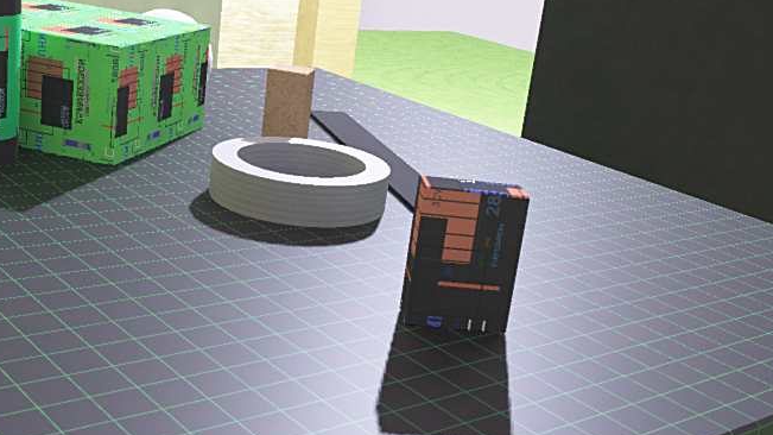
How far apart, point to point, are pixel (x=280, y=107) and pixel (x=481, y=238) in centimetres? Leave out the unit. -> 26.9
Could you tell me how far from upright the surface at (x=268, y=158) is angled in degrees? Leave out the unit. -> 0
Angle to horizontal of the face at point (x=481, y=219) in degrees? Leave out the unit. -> 90
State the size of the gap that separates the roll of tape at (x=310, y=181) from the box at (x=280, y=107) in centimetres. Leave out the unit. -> 2.2
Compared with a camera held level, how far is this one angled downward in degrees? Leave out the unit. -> 17
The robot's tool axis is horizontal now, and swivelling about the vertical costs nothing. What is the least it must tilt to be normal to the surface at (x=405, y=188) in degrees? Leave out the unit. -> 89
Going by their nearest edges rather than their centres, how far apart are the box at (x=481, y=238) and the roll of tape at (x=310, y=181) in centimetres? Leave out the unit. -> 11.4
